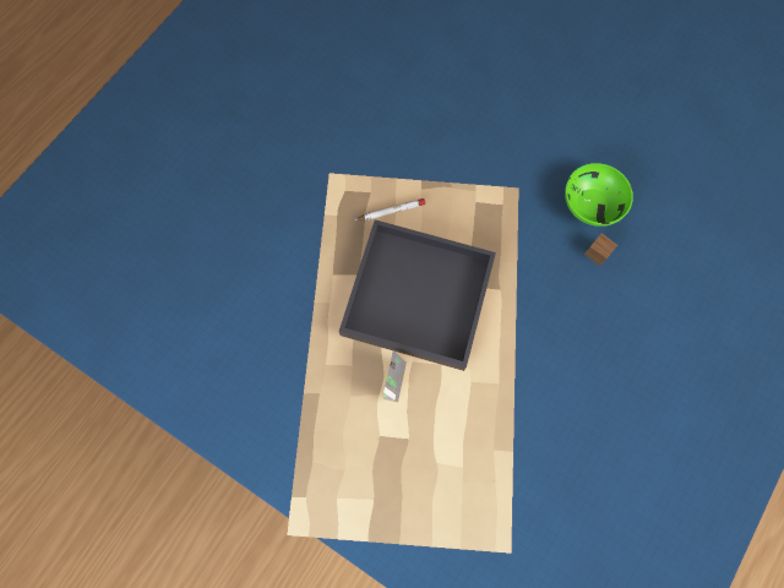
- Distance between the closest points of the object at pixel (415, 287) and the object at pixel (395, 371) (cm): 0.9
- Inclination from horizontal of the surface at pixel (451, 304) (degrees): 0
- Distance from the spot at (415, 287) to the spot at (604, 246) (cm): 23.9
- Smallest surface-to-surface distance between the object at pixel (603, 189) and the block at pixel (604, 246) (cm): 1.0
